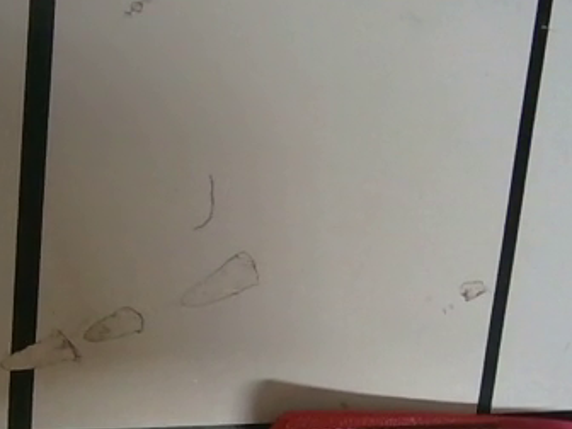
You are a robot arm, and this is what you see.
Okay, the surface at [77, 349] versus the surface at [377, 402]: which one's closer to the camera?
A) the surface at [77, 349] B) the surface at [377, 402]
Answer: A)
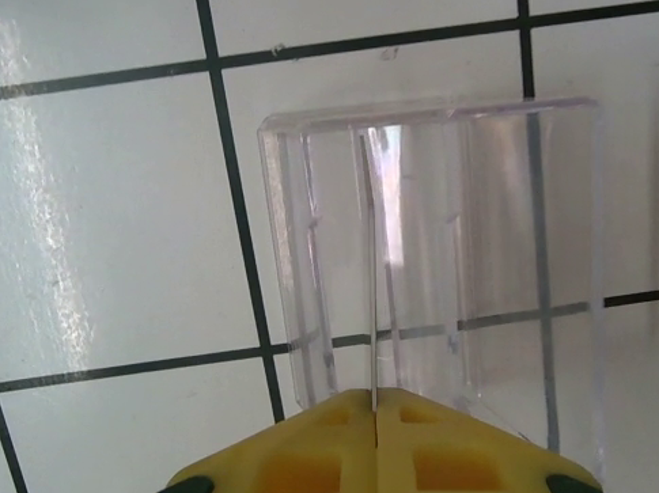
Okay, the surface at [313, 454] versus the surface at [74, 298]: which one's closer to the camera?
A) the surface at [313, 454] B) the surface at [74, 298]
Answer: A)
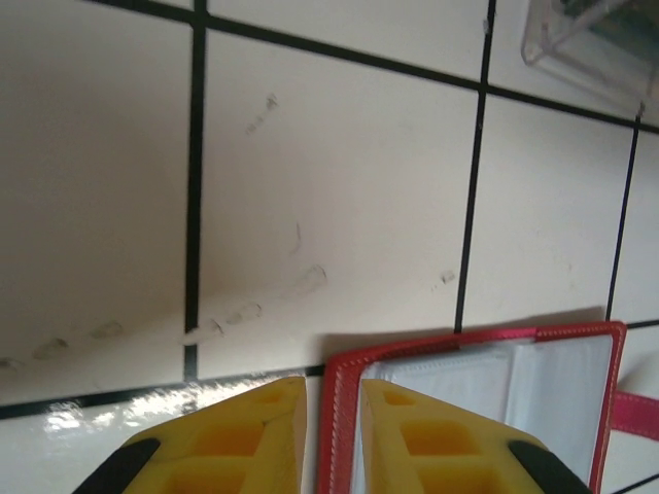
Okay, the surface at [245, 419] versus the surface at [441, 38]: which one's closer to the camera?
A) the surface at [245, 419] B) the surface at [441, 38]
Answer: A)
